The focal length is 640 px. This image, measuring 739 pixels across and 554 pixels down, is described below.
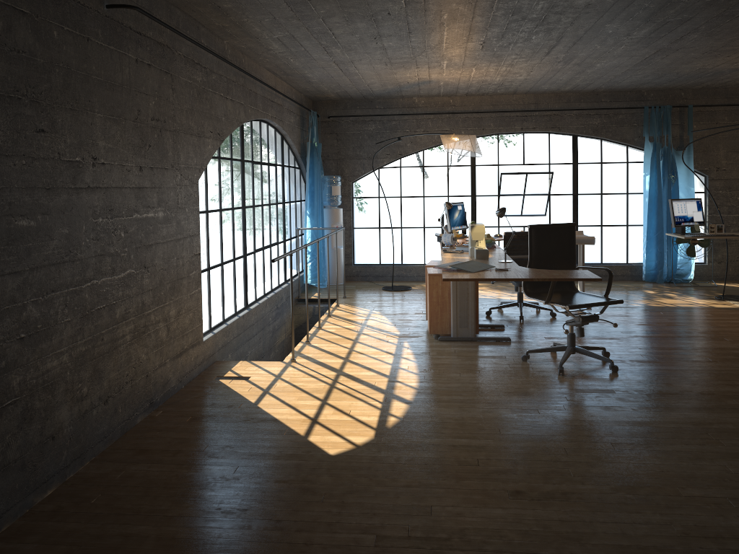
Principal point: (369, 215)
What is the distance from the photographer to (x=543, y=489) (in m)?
2.74

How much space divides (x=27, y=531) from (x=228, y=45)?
3842mm

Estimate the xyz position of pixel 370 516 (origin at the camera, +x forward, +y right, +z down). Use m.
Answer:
(2.54, 0.00, 1.20)

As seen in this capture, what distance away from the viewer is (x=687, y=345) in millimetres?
5113

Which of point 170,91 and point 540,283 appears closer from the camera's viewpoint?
point 170,91

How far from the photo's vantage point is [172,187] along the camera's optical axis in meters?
4.12

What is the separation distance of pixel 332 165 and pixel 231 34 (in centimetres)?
400

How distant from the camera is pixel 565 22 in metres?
4.74

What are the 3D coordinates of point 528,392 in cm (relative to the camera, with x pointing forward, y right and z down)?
(401, 100, 112)

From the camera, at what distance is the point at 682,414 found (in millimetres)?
3598

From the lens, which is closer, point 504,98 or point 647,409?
point 647,409

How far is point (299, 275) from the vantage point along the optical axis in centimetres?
758

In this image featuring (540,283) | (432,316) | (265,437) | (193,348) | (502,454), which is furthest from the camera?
(432,316)

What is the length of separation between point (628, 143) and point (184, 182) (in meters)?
6.26

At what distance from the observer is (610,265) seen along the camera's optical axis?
335 inches

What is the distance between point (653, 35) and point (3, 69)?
4.74 metres

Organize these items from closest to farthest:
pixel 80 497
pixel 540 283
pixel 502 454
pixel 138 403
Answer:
pixel 80 497, pixel 502 454, pixel 138 403, pixel 540 283

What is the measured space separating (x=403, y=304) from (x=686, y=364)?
10.4 ft

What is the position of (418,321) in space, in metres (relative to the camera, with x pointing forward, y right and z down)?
(6.18, 0.47, 1.03)

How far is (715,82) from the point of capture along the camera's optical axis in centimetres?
779

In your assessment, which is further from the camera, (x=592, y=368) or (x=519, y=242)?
(x=519, y=242)

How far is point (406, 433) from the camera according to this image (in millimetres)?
3391

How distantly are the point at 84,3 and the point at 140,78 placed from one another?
63cm
